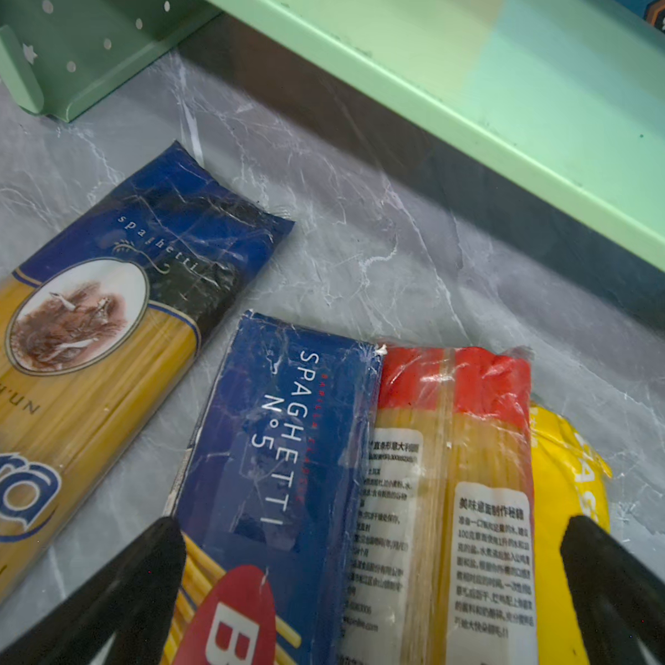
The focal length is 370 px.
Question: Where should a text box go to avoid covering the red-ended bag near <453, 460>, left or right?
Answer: left

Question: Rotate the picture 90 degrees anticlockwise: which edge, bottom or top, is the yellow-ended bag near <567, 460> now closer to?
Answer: top

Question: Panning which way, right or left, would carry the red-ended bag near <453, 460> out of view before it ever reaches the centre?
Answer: left

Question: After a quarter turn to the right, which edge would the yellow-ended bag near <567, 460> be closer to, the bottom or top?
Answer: bottom

